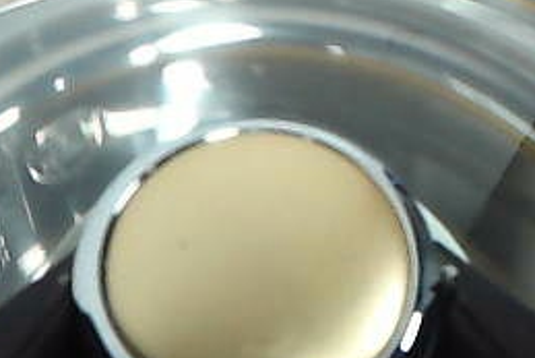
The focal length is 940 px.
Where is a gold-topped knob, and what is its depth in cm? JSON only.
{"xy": [257, 280], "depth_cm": 10.3}
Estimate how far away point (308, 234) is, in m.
0.106
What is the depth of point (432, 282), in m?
0.114
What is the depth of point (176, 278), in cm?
10.4
